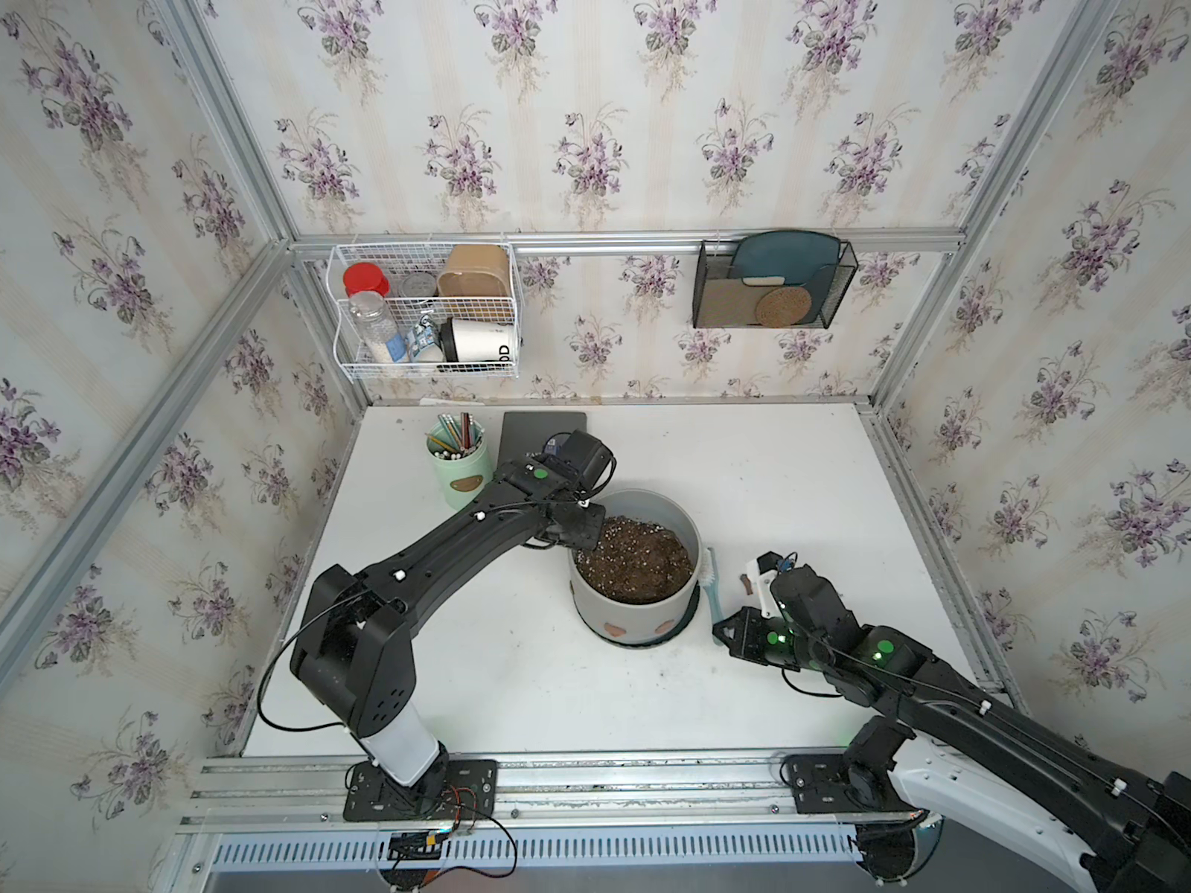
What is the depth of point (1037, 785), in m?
0.466
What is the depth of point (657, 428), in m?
1.181
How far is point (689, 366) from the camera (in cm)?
121.5
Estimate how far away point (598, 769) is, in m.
0.774
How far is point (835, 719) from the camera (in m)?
0.818
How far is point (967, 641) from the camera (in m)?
0.904
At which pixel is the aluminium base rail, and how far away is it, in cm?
(551, 814), 73.7 cm
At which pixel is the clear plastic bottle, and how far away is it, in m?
(371, 314), 0.859 m
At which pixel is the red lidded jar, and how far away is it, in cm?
(363, 275), 93.8 cm
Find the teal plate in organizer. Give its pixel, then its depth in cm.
(793, 257), 93.8 cm
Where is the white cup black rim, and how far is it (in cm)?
(460, 341), 94.9 cm
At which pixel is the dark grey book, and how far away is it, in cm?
(521, 431), 113.5 cm
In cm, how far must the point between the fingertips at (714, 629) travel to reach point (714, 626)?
0.8
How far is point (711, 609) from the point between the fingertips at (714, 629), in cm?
3.4
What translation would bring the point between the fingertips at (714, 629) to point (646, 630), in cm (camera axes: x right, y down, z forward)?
-9.9, 0.6, 1.2
